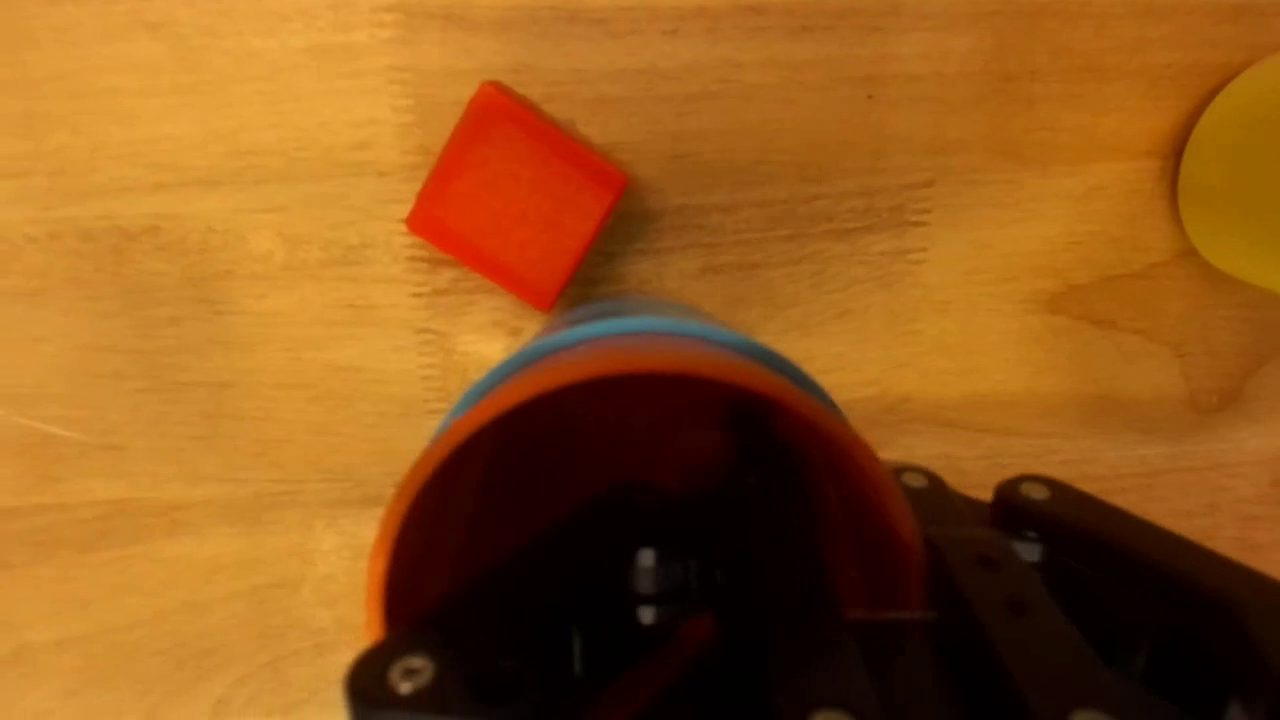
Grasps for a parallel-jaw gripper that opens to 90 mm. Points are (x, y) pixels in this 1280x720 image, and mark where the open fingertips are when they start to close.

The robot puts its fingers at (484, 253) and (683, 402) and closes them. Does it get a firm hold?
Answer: No

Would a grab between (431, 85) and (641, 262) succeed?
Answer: Yes

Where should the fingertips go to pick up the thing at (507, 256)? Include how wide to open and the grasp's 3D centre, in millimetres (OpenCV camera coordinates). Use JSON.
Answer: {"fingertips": [[418, 123], [631, 263]], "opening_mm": 60, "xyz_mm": [-28, -41, 180]}

